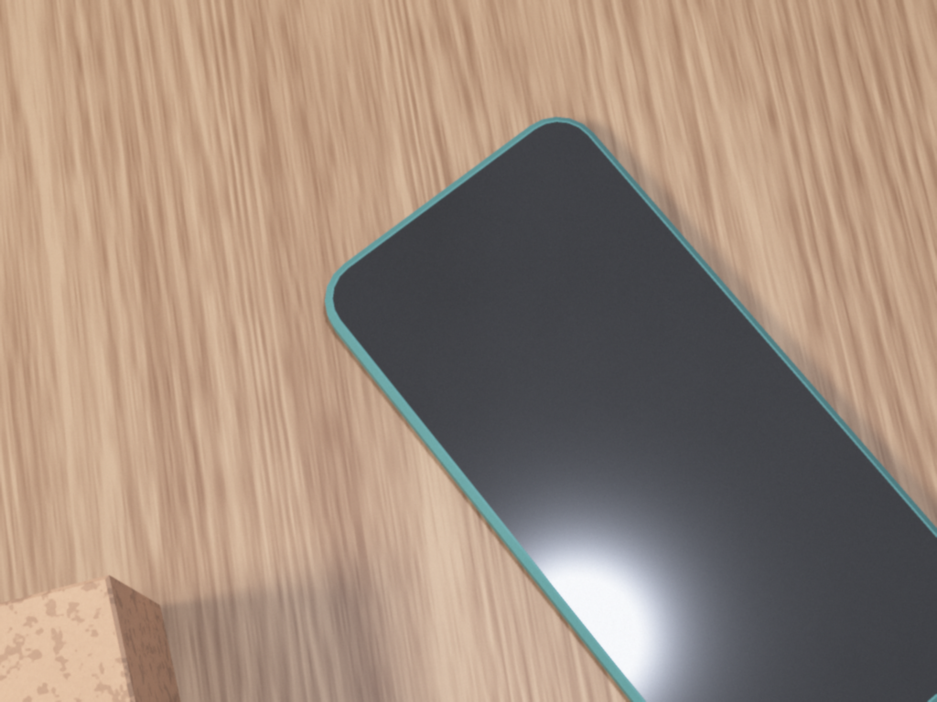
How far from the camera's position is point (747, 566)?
0.373m

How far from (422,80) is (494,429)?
0.300 feet

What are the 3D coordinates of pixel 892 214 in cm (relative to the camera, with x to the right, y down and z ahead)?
(10.2, -3.3, 40.2)

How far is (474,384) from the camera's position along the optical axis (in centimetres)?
38.4

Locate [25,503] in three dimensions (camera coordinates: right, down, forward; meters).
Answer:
(-0.102, 0.035, 0.386)

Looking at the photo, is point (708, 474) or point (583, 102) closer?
point (708, 474)

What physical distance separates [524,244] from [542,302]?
0.015 meters

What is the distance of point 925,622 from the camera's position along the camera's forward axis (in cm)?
36.9

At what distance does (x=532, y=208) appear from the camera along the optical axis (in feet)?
1.294

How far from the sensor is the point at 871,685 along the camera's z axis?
366mm

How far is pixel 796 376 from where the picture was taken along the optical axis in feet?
1.259

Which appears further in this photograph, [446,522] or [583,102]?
[583,102]

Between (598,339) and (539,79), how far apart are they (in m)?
0.070

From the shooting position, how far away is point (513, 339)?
1.267 feet

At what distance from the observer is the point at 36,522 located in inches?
15.13

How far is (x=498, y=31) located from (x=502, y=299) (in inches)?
2.84

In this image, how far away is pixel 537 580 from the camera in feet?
1.226

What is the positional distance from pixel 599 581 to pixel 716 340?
0.062 m

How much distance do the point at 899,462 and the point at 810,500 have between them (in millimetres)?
26

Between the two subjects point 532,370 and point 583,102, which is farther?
point 583,102

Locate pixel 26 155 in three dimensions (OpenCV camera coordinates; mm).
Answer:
(-107, -47, 407)
